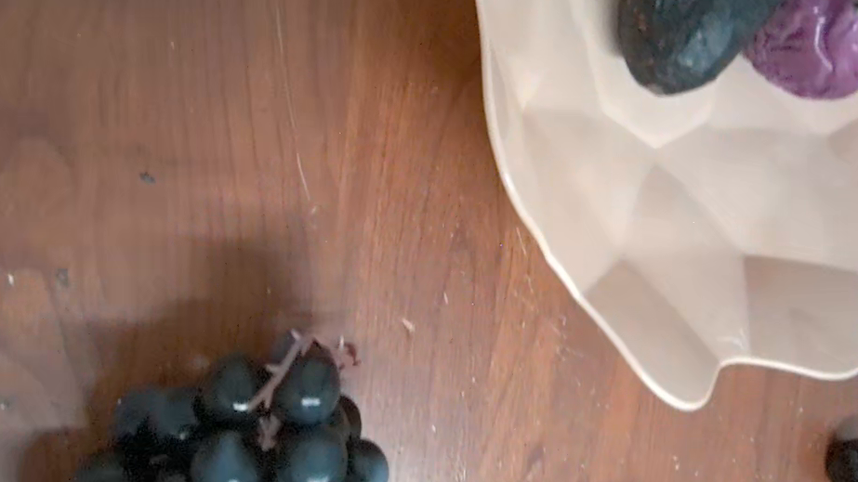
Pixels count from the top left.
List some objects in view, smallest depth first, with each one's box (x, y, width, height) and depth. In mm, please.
- purple fruit: [197, 355, 70, 71], 156 mm
- purple fruit: [273, 344, 67, 82], 157 mm

